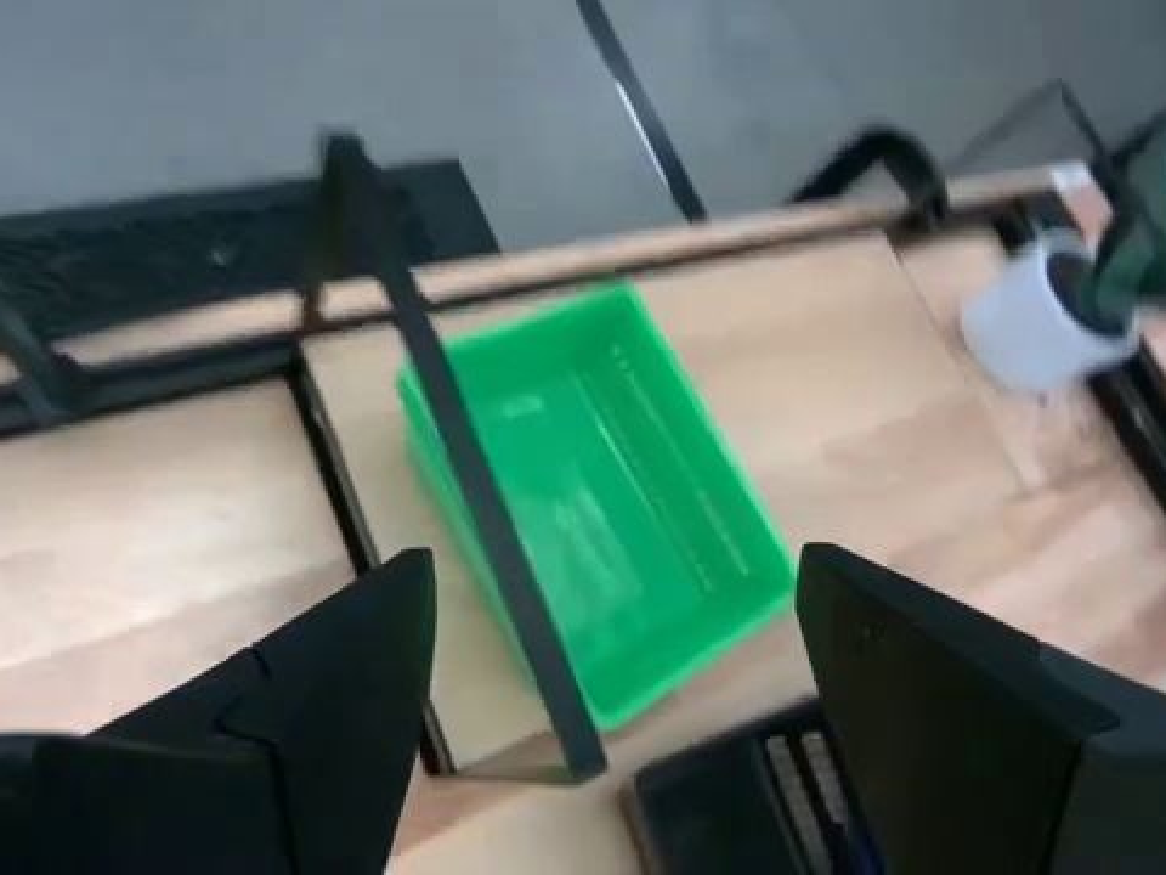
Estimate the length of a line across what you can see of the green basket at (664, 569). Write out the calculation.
Real size: about 15.7 cm
Edge pixels: (555, 306), (702, 666)
Apparent size = sqrt((702 - 555)^2 + (666 - 306)^2) = 389 px
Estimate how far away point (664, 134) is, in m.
1.857
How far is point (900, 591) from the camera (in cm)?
8.8
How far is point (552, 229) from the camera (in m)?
1.610
